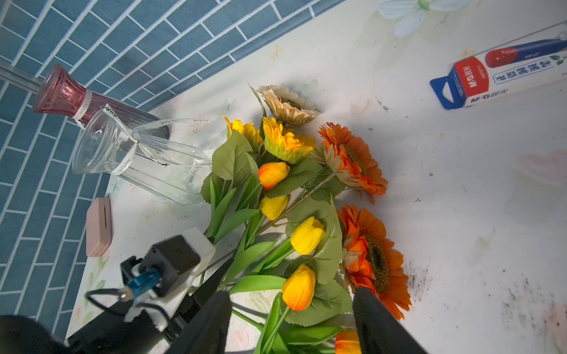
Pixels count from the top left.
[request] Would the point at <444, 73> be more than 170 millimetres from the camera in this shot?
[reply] Yes.
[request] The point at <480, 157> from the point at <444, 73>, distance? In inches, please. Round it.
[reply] Just about 4 inches.
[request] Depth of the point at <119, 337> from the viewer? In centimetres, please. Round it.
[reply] Around 16 centimetres.
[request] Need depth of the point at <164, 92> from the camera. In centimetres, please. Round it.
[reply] About 60 centimetres.
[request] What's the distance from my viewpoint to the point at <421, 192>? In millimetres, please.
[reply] The depth is 229 millimetres.
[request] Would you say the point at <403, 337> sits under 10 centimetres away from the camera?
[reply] Yes.
